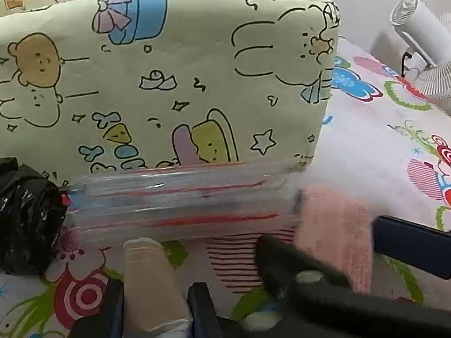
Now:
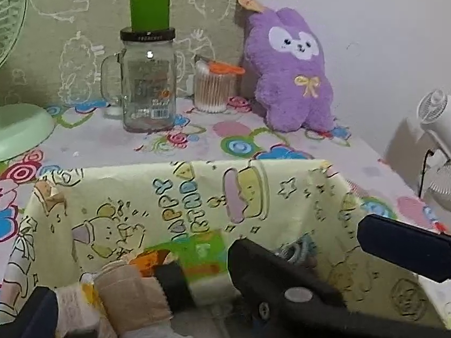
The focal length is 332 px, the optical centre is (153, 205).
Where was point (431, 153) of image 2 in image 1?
[408, 55]
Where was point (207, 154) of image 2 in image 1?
hidden
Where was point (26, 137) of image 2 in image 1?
hidden
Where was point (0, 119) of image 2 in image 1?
out of view
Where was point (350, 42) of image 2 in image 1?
out of view
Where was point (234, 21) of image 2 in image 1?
out of view
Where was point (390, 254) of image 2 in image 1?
on the gripper
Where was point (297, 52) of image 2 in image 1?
out of view
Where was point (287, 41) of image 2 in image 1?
out of view
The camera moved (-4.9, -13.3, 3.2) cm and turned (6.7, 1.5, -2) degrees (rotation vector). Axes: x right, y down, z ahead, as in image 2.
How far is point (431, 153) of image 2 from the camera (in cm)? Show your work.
Match in image 1: (408, 55)
Lens distortion: too large to triangulate
Estimated depth ≈ 52.1 cm
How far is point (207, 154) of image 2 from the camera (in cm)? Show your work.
Match in image 1: hidden, so can't triangulate
Estimated depth ≈ 40.3 cm
